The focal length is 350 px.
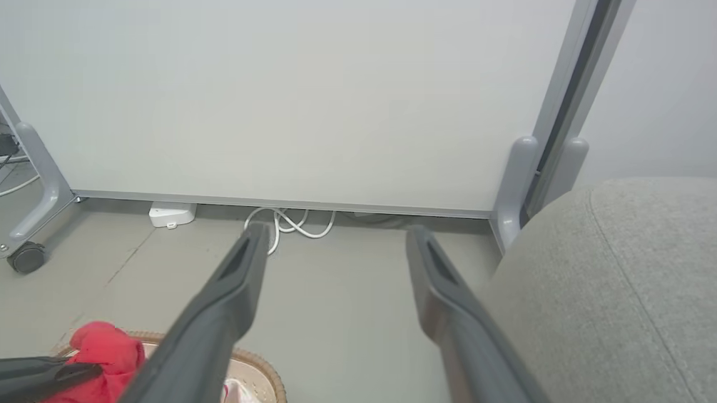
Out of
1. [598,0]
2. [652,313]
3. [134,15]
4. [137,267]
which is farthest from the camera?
[137,267]

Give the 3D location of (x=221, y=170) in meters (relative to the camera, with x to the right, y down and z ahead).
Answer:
(-0.269, -0.060, 0.671)

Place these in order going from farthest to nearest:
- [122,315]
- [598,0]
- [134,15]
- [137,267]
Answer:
[137,267]
[122,315]
[134,15]
[598,0]

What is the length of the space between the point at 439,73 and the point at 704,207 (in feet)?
1.189

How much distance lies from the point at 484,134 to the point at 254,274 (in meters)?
0.566

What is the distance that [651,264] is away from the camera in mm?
232

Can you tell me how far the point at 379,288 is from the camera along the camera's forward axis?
0.631 metres

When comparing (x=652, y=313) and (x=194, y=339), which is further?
(x=652, y=313)

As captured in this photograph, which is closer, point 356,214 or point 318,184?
point 318,184

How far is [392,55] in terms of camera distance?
0.522 m

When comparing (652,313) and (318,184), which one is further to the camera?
(318,184)

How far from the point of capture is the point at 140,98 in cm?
59.2

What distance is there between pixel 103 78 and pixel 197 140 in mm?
181

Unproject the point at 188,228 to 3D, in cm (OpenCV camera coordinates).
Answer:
(-37.9, 6.0, 75.3)

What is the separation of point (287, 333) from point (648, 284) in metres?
0.478

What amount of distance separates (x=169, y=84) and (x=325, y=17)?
0.943 ft

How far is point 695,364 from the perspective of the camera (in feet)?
0.584

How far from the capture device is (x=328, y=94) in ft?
1.854

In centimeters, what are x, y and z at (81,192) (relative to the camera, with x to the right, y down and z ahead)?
(-62.0, -2.2, 73.7)

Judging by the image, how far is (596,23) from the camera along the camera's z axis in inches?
18.91

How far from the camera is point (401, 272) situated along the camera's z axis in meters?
0.662

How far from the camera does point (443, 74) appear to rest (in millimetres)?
534

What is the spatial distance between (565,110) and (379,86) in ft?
0.957
